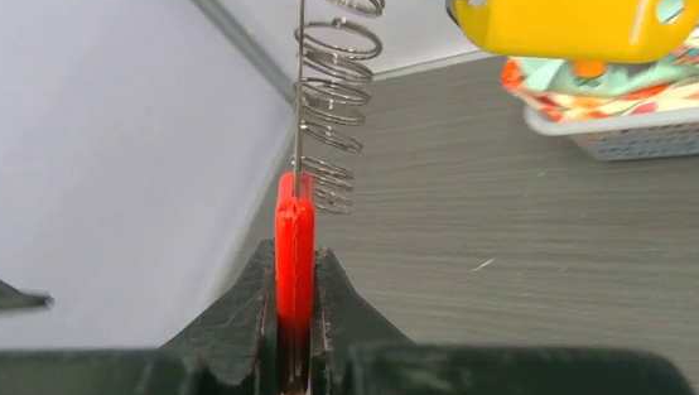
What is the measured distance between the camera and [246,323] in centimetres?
9.1

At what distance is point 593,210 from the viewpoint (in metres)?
0.565

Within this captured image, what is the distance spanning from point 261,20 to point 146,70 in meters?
0.220

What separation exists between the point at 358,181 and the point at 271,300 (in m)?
0.688

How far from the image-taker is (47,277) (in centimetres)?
73.1

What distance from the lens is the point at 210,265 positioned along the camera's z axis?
0.945 meters

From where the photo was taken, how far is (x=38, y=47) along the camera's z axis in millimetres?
718

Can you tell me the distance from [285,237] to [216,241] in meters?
0.889

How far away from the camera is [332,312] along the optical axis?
97mm

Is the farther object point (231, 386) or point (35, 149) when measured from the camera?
point (35, 149)

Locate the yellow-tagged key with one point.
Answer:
(582, 0)

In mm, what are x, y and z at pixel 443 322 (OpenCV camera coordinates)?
(97, 131, 583)

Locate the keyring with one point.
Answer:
(337, 48)

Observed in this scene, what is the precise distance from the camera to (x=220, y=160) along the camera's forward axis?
0.961m

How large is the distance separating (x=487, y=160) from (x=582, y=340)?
25.0 centimetres

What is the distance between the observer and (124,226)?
0.820m

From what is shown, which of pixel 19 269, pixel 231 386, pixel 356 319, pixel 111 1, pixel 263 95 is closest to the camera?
pixel 231 386

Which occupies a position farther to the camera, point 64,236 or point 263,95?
point 263,95

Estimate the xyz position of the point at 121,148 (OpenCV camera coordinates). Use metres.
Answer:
(-0.352, -0.076, 0.817)
